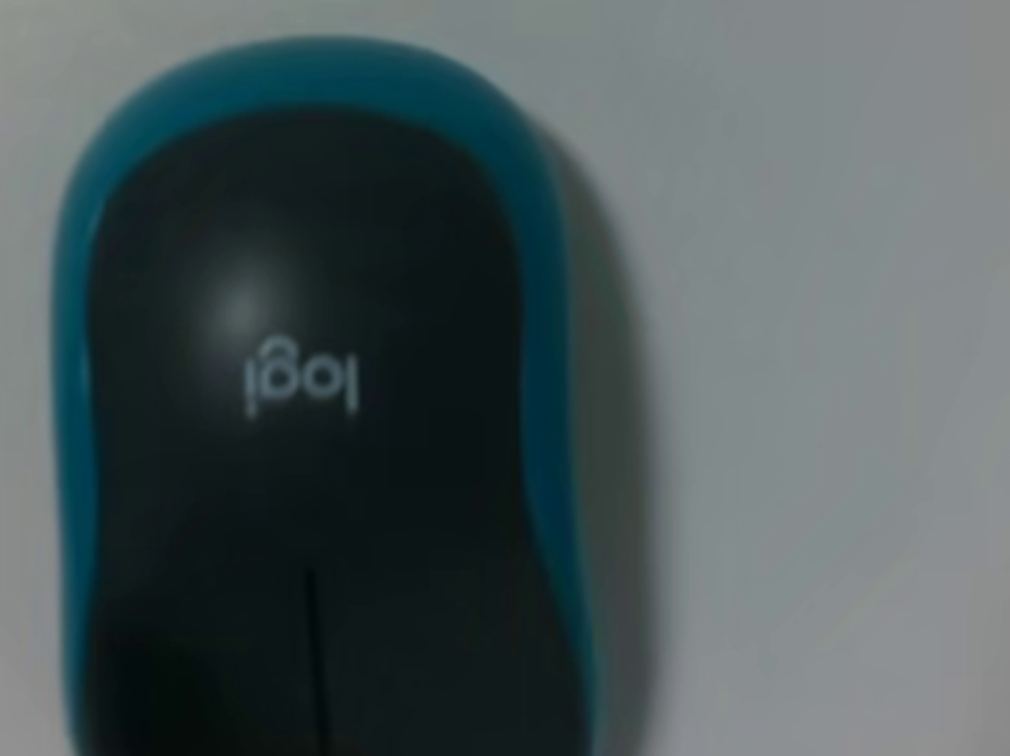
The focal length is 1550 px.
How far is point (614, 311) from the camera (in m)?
0.182
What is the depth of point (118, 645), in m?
0.146
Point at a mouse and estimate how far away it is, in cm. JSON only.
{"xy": [324, 462], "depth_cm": 14.1}
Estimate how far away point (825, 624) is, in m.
0.186
